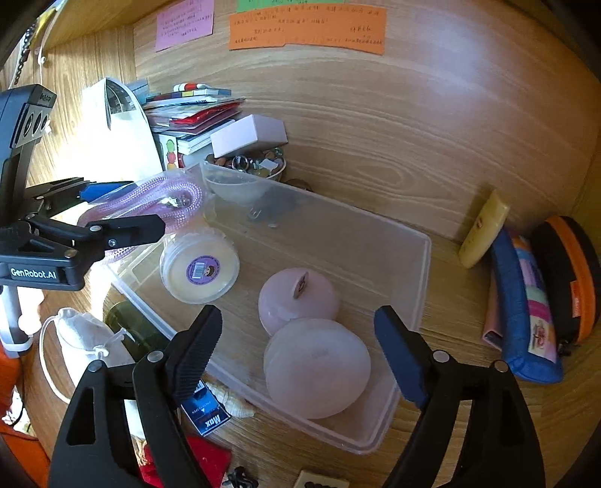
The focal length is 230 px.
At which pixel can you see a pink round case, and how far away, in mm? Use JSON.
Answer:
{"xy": [297, 296], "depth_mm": 155}

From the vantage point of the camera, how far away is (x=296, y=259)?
0.781ft

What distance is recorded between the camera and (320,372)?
0.116 metres

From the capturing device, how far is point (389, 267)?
200mm

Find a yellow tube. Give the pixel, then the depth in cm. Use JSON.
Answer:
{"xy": [485, 228], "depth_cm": 19.8}

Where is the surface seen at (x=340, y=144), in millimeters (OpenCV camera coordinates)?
(53, -132, 268)

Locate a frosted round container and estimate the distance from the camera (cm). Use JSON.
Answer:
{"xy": [319, 367], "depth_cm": 11.7}

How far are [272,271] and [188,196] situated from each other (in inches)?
4.20

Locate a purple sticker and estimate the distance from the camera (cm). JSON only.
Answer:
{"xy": [198, 268], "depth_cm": 16.9}

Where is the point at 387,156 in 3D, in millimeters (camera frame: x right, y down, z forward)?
(108, -113, 251)

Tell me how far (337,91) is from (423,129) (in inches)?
4.30

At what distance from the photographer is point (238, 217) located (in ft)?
0.896

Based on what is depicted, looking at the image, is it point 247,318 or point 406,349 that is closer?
point 406,349

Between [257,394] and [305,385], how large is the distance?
0.037 m

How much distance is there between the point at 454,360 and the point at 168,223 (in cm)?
18.4

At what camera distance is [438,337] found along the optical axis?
0.582 feet

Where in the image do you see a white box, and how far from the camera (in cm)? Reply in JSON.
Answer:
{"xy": [247, 134], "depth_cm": 23.2}

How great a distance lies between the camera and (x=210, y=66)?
0.248 meters

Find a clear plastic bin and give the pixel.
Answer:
(424, 263)

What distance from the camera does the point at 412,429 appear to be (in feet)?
0.396

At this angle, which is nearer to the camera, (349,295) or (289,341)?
(289,341)

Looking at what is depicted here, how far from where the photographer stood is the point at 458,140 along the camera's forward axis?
19.5 cm

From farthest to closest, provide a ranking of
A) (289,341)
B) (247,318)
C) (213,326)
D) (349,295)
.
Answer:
(349,295) → (247,318) → (289,341) → (213,326)
